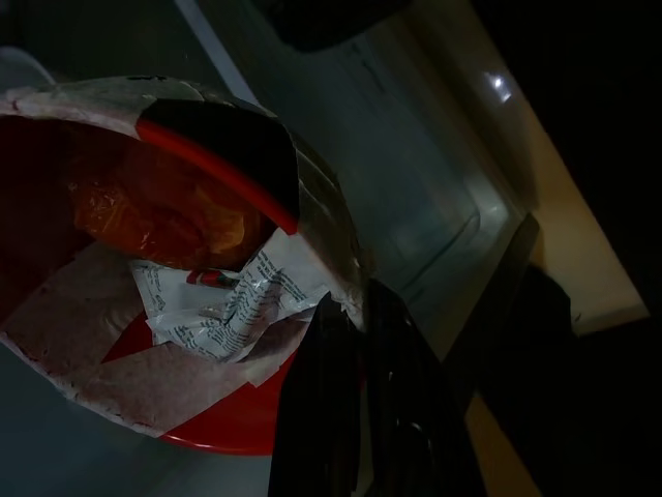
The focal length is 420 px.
**Question:** How far is the spot at pixel (150,230) from me, looking through this camera, in mm? Just the number.
**Answer:** 139

**Question:** Estimate the distance between the camera and the spot at pixel (218,267). I need it in mm. Just the number.
**Answer:** 142

**Question:** Can you estimate how far the spot at pixel (290,300) is from the spot at pixel (91,210), in mm? Just the number.
**Answer:** 73

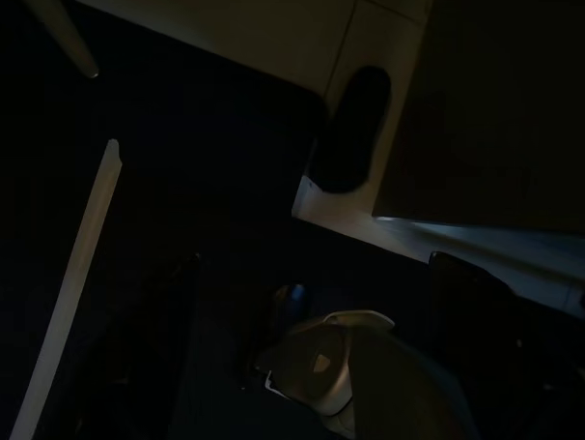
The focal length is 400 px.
**Question:** How far is the spot at pixel (570,309) from me, looking through this camera, in mm? Just the number.
**Answer:** 735

**Question:** Estimate the distance between the camera and the spot at pixel (440,283). I need it in mm. Just the number.
**Answer:** 104

**Question:** Can you estimate how far the spot at pixel (244,44) is from the spot at pixel (291,263), in mm? Just the number.
**Answer:** 358

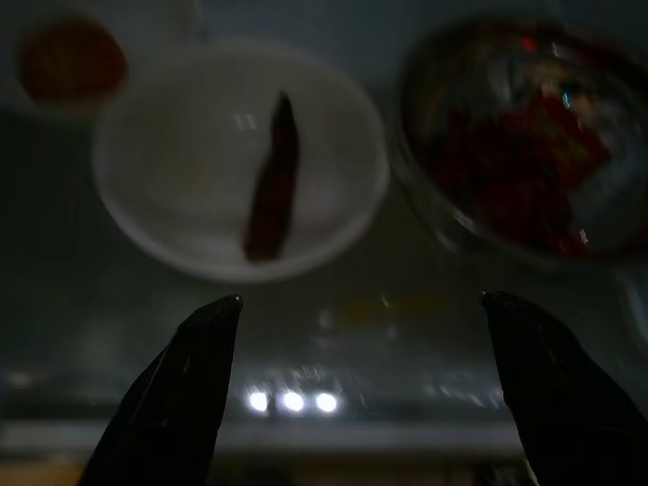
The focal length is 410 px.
**Question:** How far is the spot at pixel (414,178) from me, looking through this camera, in mm? Just the number.
**Answer:** 207

**Question:** Estimate the distance between the camera and the spot at pixel (351,453). I need it in mm. Just the number.
**Answer:** 199

**Question:** Can you estimate how far the spot at pixel (351,453) is from the spot at pixel (372,111), in mm? Just the number.
**Answer:** 186

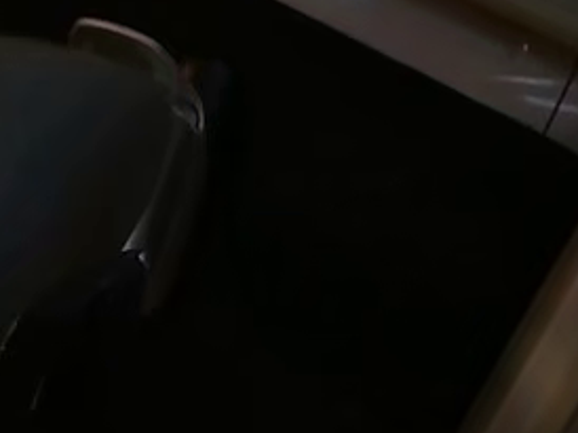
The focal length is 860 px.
**Question:** How far is the spot at pixel (228,28) from me, looking through this camera, in mm? Just the number.
**Answer:** 649

**Question:** Estimate the distance between the camera and the spot at pixel (482,83). I need it in mm. Just the number.
**Answer:** 664

**Question:** Can you estimate how far the spot at pixel (574,265) is from the spot at pixel (560,102), in mm? Just the number.
**Answer:** 134

